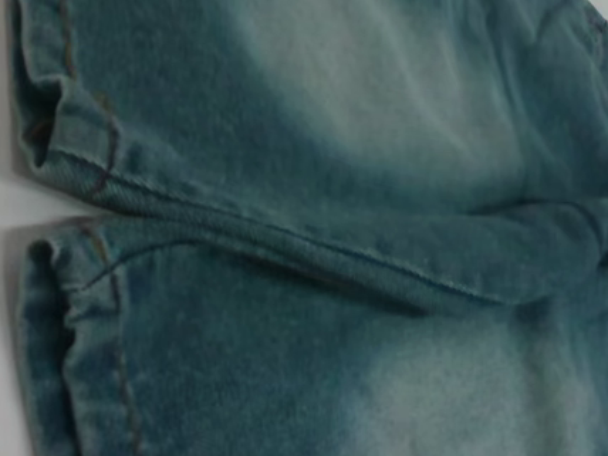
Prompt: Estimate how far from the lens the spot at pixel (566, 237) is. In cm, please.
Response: 36.8 cm, roughly.

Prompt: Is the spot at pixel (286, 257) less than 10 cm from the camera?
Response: No

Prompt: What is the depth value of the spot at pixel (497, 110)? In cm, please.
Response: 42.4 cm, roughly.

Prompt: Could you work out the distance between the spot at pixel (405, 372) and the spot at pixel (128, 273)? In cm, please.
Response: 12.3 cm

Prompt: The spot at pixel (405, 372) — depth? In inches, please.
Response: 11.8 in from the camera.

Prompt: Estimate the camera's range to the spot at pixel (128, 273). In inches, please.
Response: The depth is 8.5 in.

